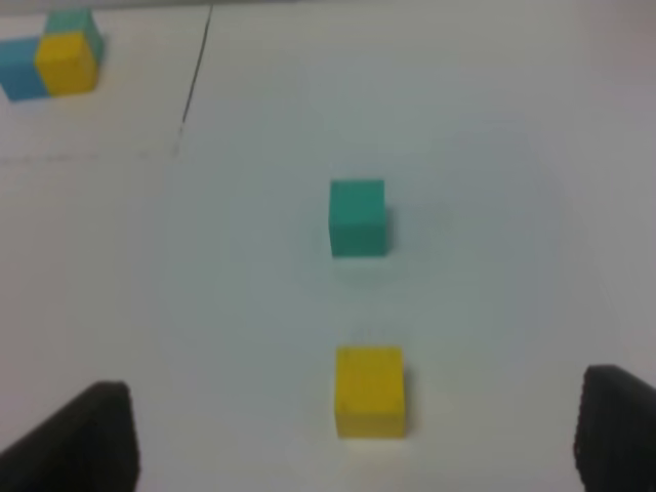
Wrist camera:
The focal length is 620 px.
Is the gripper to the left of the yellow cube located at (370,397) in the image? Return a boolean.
True
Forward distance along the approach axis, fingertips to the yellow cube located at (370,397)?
Close to 18.6 cm.
